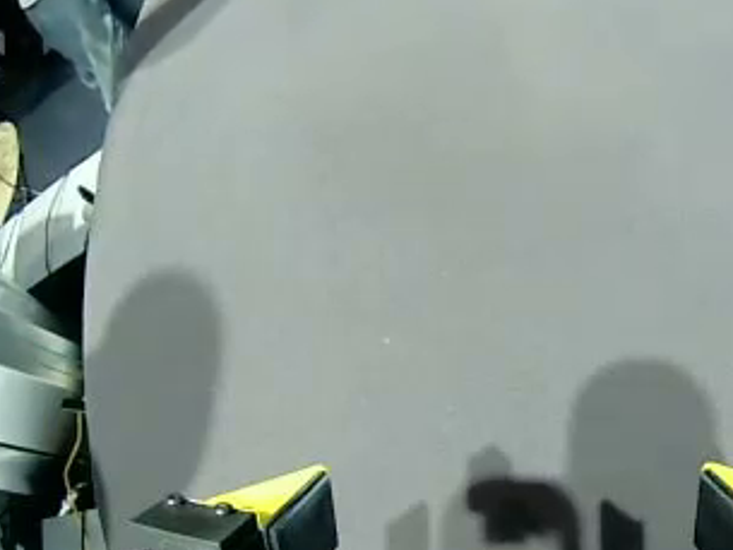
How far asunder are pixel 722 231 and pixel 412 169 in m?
0.194

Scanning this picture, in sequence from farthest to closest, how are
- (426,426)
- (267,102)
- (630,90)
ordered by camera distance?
(267,102) > (630,90) > (426,426)

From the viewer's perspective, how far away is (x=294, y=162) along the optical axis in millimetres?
358

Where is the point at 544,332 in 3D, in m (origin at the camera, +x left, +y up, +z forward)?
(-0.092, -0.030, 0.252)

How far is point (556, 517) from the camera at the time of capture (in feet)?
0.706

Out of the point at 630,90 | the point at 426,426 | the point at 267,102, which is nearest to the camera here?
the point at 426,426

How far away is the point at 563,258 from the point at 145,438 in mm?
297

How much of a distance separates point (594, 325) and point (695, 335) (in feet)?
0.181

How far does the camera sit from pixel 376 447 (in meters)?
0.262

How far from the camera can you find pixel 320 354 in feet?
0.964

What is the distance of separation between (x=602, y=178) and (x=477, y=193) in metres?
0.076

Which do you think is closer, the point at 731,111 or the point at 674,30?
the point at 731,111

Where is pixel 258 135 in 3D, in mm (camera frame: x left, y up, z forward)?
(88, 106, 384)

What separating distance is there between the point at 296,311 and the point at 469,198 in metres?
0.124

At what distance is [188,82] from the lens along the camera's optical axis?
454 mm

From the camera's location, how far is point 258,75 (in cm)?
41.7

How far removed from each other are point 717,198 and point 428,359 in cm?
19.3

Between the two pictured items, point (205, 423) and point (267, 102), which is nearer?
point (205, 423)

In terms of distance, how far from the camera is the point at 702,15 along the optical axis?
29.5 centimetres

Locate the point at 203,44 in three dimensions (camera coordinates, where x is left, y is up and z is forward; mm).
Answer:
(184, 233, 477)

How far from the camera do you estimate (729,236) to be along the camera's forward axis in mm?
231

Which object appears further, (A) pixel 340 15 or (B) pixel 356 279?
(A) pixel 340 15

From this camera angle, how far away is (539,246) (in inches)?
10.67
